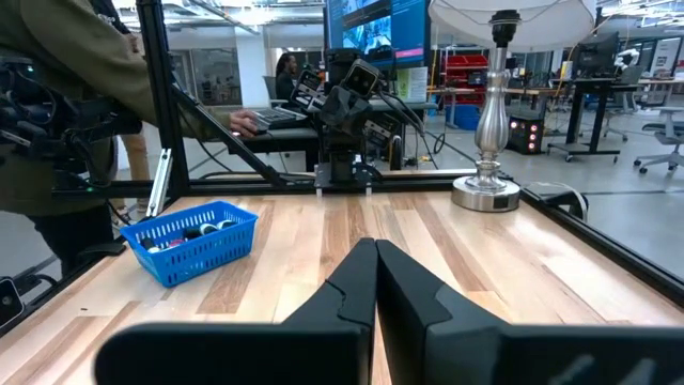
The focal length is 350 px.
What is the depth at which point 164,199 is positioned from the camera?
701 mm

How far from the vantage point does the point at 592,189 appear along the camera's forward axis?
11.139 feet

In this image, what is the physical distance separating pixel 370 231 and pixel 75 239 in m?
0.774

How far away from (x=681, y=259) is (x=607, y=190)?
1.289m

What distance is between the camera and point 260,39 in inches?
174.85

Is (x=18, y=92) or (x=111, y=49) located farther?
(x=111, y=49)

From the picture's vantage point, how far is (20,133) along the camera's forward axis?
66.5 cm

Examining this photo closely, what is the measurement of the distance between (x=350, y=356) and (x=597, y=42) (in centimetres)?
516.4

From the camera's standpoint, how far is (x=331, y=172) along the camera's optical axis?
2.495ft

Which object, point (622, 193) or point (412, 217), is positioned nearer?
point (412, 217)

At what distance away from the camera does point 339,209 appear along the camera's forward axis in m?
0.683

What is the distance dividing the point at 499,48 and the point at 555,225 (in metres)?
0.326

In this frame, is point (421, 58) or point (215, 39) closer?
point (421, 58)

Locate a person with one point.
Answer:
(144, 77)

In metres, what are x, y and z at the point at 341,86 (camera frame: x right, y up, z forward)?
(-0.001, 0.185, 0.592)

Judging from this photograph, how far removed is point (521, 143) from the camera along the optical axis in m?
4.616

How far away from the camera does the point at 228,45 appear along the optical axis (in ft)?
14.289

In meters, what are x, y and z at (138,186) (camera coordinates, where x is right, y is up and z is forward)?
(-0.474, 0.018, 0.800)
